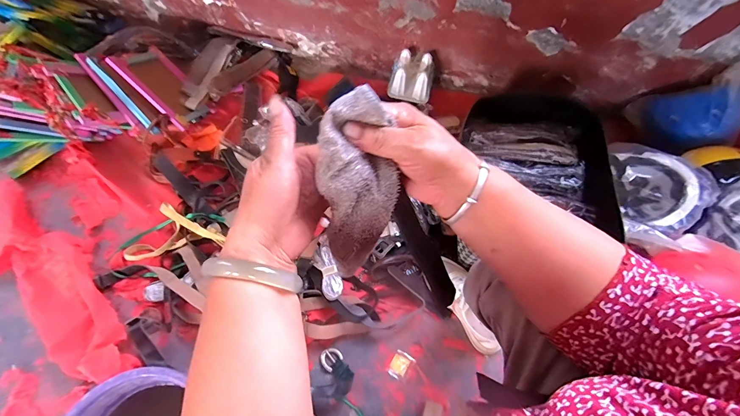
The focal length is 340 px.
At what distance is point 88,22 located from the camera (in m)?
1.07

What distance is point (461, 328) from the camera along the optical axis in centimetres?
78.9

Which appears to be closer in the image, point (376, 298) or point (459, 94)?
point (376, 298)

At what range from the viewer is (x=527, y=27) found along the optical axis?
2.852 ft

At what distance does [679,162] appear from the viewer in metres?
0.79

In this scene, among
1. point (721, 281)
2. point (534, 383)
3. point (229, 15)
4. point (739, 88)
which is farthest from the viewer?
point (229, 15)

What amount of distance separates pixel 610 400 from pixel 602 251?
11.6 cm

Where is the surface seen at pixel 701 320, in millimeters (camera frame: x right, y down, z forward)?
(228, 77, 233)

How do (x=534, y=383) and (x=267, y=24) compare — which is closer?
(x=534, y=383)

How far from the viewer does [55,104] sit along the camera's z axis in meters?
0.79

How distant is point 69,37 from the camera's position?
3.436 ft

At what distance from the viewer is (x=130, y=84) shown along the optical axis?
32.62 inches

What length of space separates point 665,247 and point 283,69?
3.513ft

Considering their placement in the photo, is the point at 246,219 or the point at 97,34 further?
the point at 97,34

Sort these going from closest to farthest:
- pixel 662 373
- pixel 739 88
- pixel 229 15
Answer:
pixel 662 373 < pixel 739 88 < pixel 229 15

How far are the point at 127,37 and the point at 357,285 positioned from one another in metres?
0.92

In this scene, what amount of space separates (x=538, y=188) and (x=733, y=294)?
16.30 inches

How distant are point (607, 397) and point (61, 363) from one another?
91.9cm

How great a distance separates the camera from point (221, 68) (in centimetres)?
100.2

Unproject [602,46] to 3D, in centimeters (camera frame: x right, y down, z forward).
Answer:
(59.5, -41.2, 86.6)

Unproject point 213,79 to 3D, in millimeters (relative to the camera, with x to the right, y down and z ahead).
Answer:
(-442, -364, 957)

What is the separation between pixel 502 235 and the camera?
291 millimetres

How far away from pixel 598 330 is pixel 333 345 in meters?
0.58
